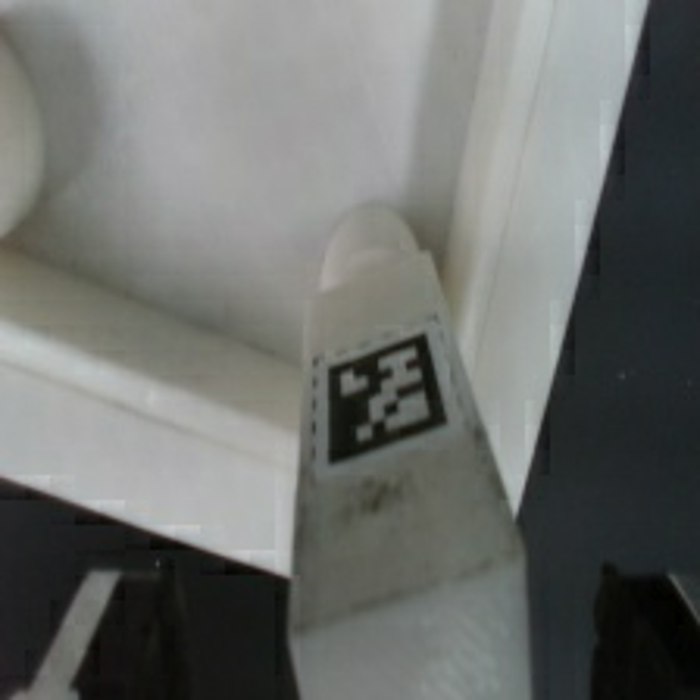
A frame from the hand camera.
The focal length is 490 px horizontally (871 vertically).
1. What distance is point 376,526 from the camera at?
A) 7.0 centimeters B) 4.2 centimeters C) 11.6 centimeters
A)
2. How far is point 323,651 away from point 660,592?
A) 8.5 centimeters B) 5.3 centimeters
B)
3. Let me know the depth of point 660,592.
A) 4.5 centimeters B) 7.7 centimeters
B)
